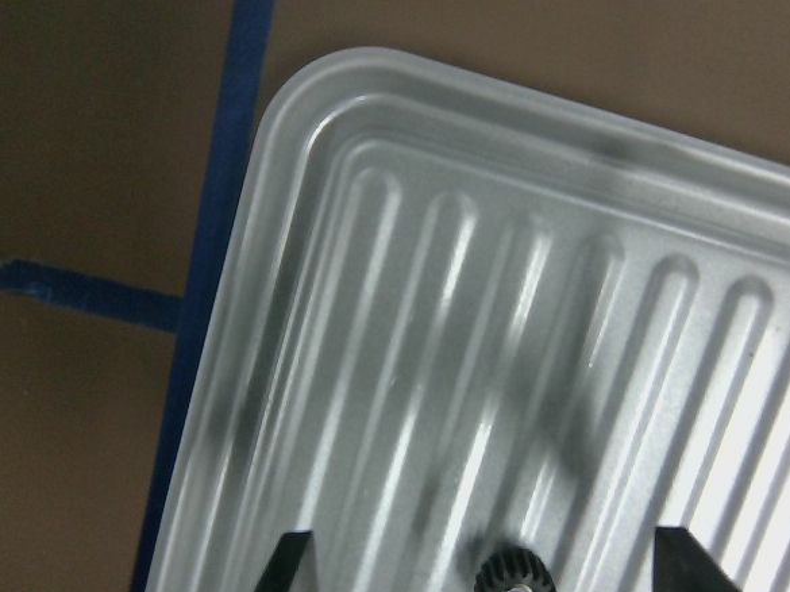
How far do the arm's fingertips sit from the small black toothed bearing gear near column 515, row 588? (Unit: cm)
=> 1.6 cm
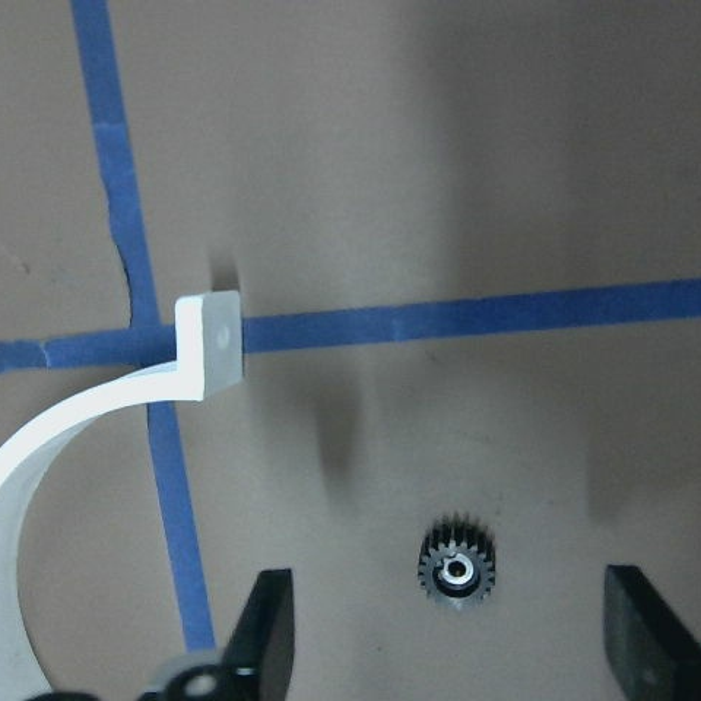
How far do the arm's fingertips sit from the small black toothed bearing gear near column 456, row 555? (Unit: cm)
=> 3.0 cm
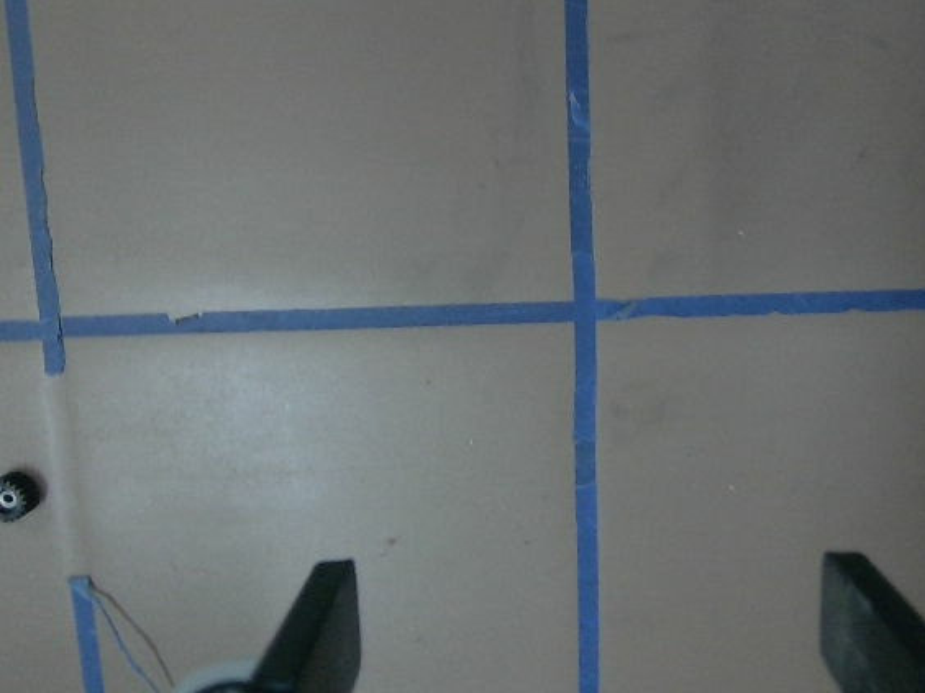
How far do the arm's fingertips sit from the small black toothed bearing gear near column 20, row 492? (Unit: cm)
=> 32.3 cm
